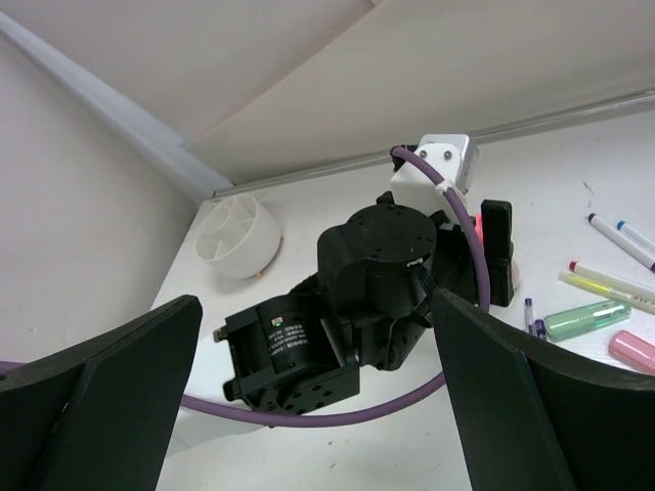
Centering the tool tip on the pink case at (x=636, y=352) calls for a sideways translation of 31.1 cm to the right.
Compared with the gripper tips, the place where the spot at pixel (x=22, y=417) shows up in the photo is lower.
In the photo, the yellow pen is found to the right of the gripper.
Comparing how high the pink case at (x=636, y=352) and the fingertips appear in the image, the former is lower.
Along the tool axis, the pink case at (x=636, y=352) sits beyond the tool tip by 9.4 cm.
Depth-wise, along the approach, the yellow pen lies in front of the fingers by 19.1 cm.
